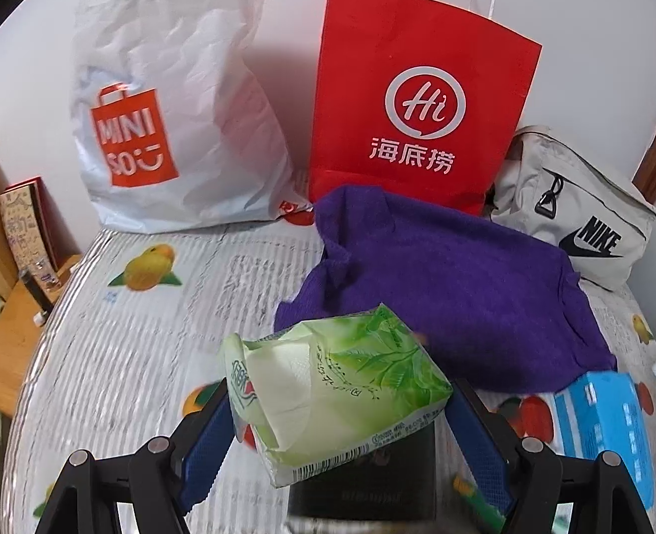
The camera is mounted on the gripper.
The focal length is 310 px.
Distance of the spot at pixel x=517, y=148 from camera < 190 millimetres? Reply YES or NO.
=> NO
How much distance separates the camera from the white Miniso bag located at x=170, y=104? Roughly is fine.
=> 8 inches
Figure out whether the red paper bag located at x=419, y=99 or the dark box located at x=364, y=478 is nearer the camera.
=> The dark box
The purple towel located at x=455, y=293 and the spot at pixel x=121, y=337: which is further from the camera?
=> The purple towel located at x=455, y=293
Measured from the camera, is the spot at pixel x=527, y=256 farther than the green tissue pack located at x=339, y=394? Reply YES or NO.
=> YES
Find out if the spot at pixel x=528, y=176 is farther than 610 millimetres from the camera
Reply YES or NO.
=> NO
